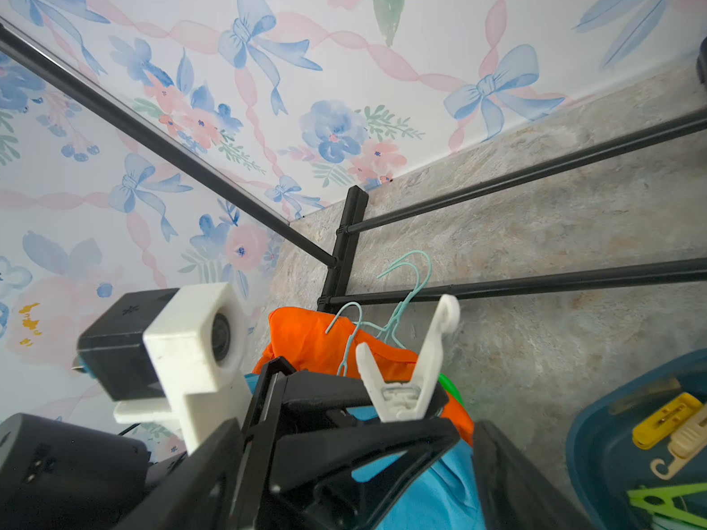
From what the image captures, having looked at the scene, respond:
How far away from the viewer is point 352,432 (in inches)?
4.90

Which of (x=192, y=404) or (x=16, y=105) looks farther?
(x=16, y=105)

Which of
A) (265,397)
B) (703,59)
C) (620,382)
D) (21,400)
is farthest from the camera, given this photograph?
(21,400)

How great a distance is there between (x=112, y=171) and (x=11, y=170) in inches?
6.20

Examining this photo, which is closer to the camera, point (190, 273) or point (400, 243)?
point (400, 243)

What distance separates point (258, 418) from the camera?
0.15 m

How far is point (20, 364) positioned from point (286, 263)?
0.54 metres

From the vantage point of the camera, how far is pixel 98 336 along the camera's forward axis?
3.87 inches

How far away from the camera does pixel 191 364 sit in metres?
0.10

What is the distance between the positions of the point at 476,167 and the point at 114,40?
712 mm

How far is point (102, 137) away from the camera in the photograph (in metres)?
0.71

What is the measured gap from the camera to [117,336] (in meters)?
0.10

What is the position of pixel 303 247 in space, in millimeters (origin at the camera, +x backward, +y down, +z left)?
(-565, -31, 95)

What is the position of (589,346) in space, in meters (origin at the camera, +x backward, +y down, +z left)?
(-0.307, 0.080, -0.248)

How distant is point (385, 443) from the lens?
0.393 feet

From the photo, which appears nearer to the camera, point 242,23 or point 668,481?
point 668,481

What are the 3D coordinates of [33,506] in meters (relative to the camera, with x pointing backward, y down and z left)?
(-0.123, 0.091, 0.128)

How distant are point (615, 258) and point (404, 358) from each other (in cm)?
25.6

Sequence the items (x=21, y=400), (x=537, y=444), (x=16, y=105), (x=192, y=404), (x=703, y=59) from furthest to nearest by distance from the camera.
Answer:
1. (x=16, y=105)
2. (x=21, y=400)
3. (x=703, y=59)
4. (x=537, y=444)
5. (x=192, y=404)

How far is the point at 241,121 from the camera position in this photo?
2.230ft

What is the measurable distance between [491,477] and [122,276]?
32.78 inches

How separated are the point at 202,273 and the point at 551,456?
81.7 centimetres

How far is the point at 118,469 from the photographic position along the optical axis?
0.15 metres
